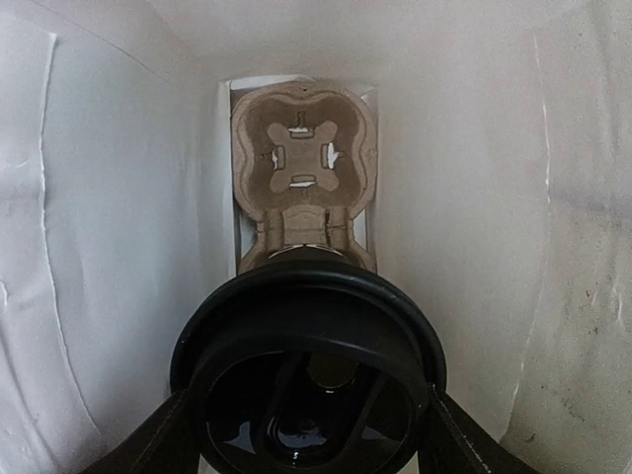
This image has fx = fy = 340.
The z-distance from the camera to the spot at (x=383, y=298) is 9.0 cm.
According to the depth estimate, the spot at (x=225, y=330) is 8.3 cm from the camera.
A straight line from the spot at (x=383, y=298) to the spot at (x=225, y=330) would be 4.3 cm long.
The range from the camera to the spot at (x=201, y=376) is 7.9 cm.
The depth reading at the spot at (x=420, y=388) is 7.8 cm.
